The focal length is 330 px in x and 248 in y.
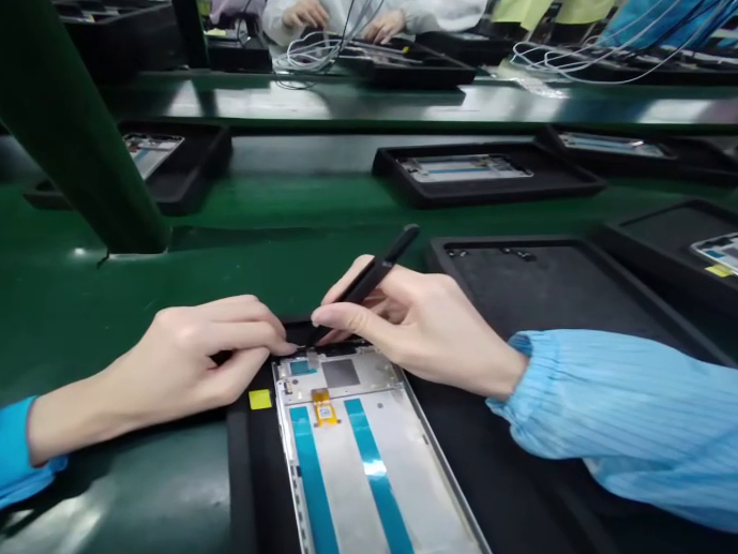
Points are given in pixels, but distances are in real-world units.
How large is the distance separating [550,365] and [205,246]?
0.872 feet

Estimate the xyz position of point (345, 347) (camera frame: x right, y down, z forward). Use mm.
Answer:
(-16, 59, 208)

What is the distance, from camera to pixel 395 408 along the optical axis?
18.4cm

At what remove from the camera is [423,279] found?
0.553 feet

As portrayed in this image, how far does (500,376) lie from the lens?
16.4 centimetres

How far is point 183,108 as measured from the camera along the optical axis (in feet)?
2.62

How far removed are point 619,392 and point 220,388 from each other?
0.17 meters

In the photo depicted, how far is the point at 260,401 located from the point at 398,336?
90 mm

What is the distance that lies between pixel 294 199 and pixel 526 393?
1.078 feet

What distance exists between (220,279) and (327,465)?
0.18 m

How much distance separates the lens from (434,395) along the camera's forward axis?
0.628 ft

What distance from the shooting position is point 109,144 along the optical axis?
196 millimetres

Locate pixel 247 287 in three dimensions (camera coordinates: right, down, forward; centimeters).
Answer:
(-9.7, 1.1, 25.4)

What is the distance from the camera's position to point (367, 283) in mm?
170

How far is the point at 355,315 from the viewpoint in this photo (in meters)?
0.17

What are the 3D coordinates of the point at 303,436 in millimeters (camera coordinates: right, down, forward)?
(-34, 108, 163)

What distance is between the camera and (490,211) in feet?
1.28

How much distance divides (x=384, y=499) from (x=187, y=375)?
11.7cm
